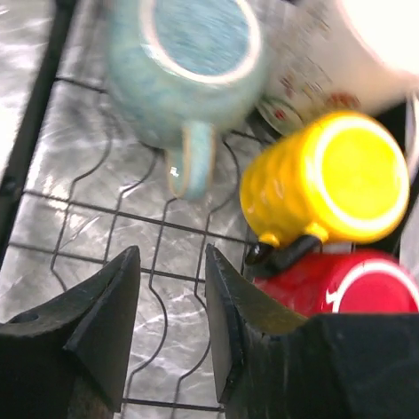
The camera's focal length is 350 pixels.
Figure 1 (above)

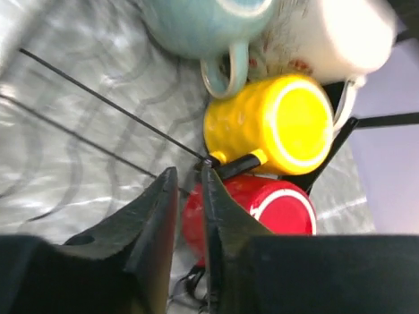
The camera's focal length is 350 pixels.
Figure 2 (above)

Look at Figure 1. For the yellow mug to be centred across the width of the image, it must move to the left.
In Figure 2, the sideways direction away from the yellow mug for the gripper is left.
